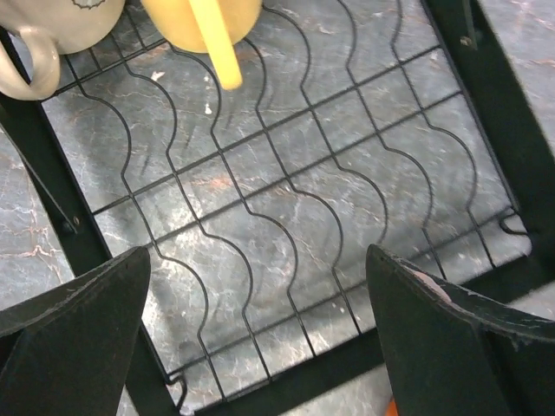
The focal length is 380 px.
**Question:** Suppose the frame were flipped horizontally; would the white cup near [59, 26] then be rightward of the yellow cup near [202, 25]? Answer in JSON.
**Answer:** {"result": "yes"}

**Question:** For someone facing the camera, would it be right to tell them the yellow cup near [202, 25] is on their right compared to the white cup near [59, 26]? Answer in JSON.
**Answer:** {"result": "no"}

